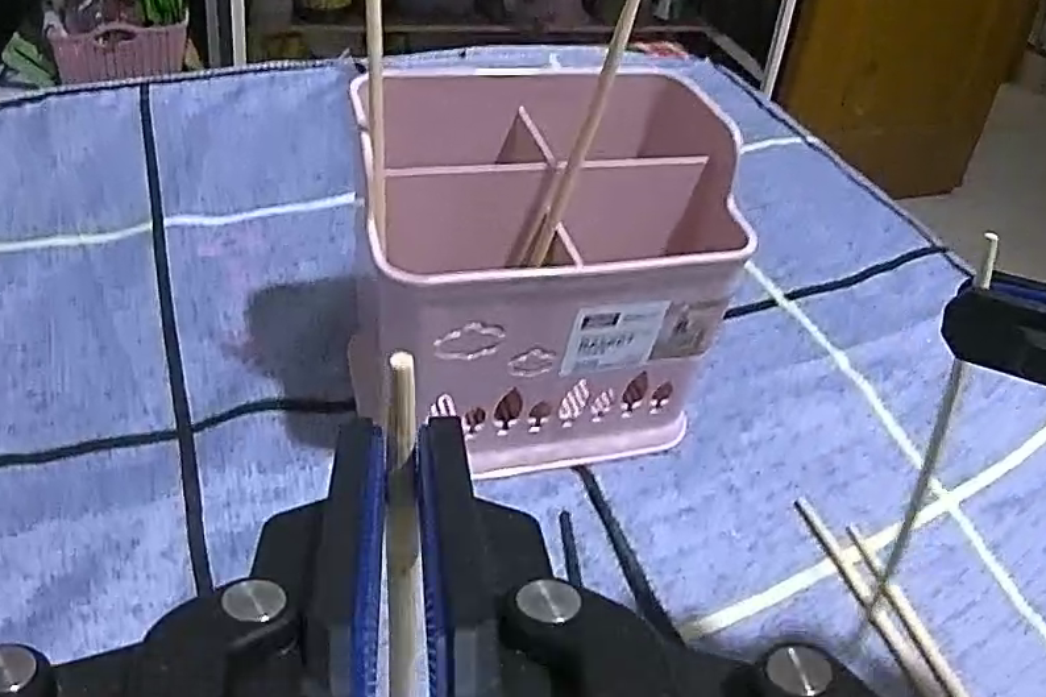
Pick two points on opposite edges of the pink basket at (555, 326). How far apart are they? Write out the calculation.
Actual size ≈ 17.2 cm
Edges: (518, 68), (577, 467)
Size in pixels = √((577 - 518)² + (467 - 68)²) = 403 px
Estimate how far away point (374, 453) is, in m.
0.112
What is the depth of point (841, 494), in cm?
32.0
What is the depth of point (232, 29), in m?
1.205
